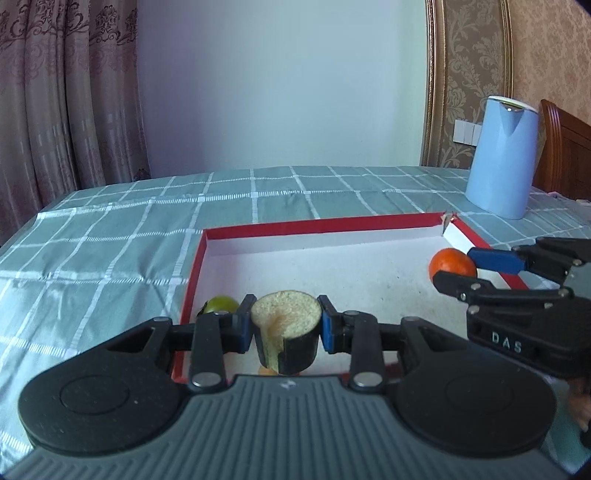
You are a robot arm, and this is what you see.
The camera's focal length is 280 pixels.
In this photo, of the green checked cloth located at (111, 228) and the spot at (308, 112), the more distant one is the spot at (308, 112).
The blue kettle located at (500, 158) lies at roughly 0.399 metres from the camera.
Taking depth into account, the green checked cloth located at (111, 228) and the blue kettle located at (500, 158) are 0.705 metres apart.
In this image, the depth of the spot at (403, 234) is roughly 0.336 metres.
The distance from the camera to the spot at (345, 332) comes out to 0.099 metres.
